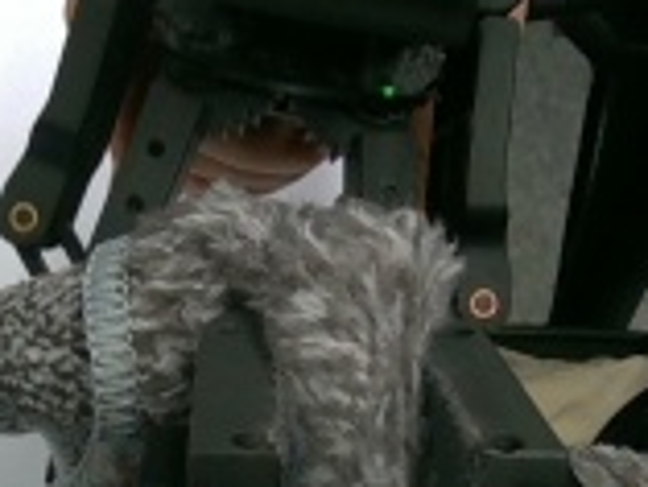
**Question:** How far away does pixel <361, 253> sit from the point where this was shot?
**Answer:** Estimated at 8.9cm.

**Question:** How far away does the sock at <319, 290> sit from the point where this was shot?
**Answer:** Estimated at 8.7cm.

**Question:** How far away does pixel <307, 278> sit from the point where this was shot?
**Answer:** Estimated at 8.7cm.

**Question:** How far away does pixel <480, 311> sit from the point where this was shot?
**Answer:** Estimated at 16.5cm.

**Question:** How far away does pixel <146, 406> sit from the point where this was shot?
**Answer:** Estimated at 9.1cm.

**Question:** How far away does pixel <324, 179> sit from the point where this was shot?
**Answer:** Estimated at 35.1cm.

